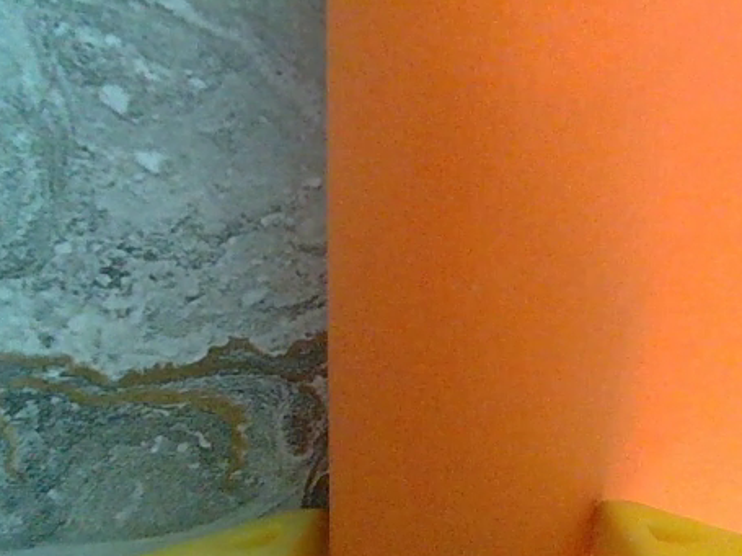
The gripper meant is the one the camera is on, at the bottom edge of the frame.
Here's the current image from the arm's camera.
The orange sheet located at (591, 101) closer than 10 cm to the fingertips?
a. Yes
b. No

a.

